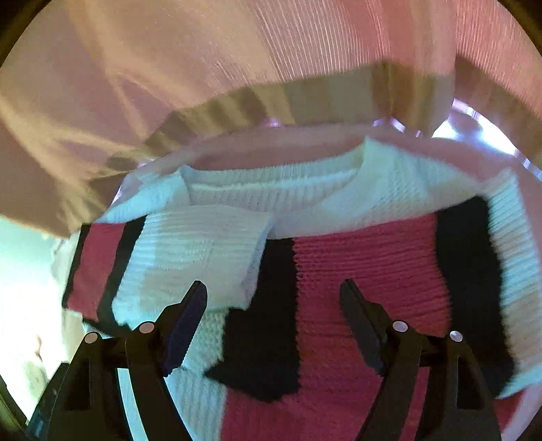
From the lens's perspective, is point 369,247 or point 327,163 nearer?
point 369,247

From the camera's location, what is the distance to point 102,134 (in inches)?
7.82

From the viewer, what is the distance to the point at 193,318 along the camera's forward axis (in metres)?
0.09

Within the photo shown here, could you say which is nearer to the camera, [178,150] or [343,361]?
[343,361]

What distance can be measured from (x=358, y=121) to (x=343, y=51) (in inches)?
3.25

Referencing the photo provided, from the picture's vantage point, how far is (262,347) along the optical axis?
126 mm

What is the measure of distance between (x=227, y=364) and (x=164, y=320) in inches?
3.06

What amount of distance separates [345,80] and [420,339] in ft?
0.71

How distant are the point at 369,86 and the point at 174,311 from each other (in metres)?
0.24

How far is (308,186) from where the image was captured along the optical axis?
0.601ft

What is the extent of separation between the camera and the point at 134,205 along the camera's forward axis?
0.24m

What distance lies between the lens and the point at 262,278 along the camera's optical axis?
15.1 centimetres

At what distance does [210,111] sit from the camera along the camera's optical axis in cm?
21.0

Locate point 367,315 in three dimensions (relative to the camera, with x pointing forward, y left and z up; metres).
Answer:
(0.078, -0.041, -0.041)

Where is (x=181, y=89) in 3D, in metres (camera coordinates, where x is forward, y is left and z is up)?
(0.178, 0.094, 0.138)

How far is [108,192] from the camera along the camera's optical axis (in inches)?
11.51

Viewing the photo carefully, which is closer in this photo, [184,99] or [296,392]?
[296,392]

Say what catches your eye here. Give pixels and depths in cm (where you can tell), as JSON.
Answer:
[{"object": "white sleeve cuff", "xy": [203, 253]}, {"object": "sweater", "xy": [369, 259], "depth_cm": 13.7}, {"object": "tan band", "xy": [307, 97]}]
